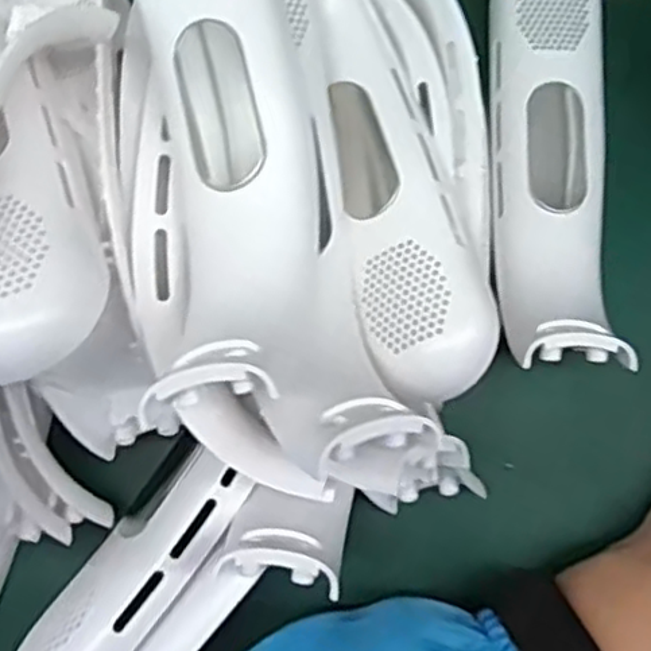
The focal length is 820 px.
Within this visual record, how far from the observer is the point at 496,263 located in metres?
0.355

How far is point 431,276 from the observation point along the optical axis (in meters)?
0.287

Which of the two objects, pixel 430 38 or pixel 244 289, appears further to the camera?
pixel 430 38

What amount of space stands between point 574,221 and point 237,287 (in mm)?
159

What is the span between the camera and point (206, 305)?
273 millimetres

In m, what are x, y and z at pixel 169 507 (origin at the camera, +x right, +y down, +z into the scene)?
(-0.056, 0.064, 0.314)

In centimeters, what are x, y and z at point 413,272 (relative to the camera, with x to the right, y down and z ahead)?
(3.1, -1.9, 29.1)

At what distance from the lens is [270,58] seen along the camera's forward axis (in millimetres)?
274

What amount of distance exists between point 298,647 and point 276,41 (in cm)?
21.3

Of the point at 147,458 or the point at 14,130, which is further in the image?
the point at 147,458

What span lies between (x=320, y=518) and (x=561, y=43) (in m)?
0.227

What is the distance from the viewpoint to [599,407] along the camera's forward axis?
14.34 inches

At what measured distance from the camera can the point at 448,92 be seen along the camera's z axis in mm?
325

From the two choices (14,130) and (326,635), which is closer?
(14,130)

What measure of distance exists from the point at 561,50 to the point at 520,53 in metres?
0.018

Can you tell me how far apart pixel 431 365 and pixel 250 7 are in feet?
0.453

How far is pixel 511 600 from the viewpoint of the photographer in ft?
1.059

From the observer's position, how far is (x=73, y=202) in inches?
10.54

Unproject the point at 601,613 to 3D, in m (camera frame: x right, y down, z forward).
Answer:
(0.098, 0.100, 0.301)

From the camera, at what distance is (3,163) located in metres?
0.266
